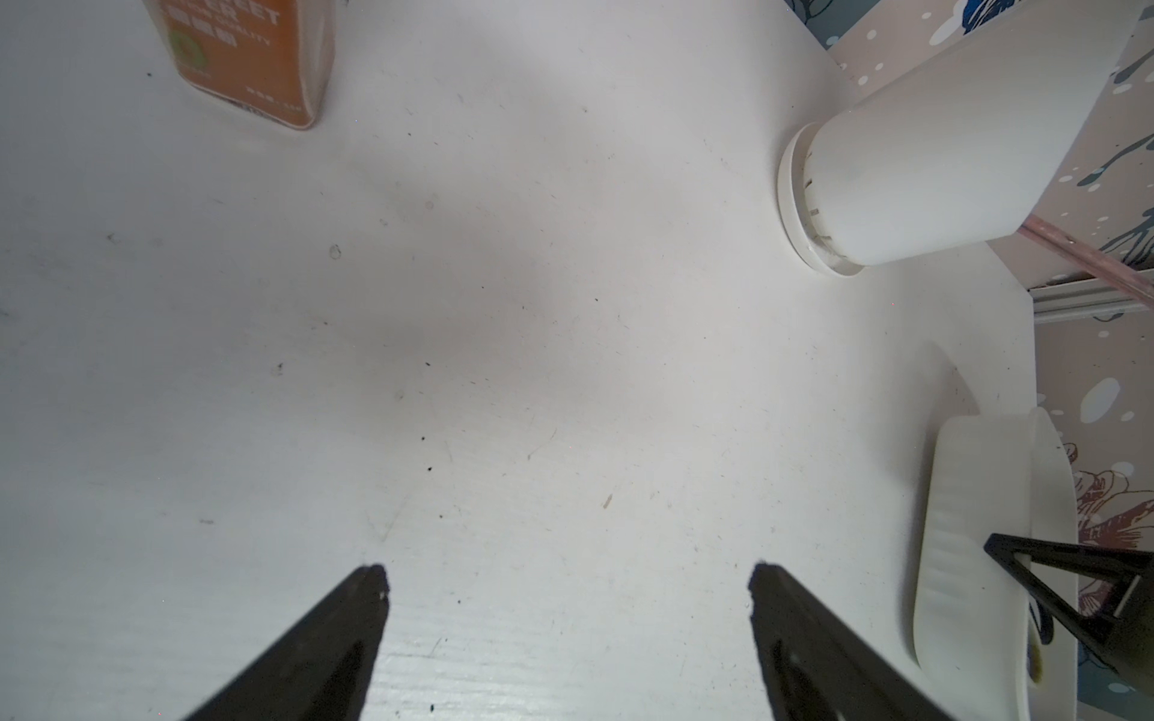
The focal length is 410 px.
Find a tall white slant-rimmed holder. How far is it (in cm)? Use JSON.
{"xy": [919, 173], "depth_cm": 24.7}
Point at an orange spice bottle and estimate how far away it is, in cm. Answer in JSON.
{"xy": [250, 51], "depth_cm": 12.6}
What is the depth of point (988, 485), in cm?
34.0
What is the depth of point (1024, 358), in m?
0.56
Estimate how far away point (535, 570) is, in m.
0.19
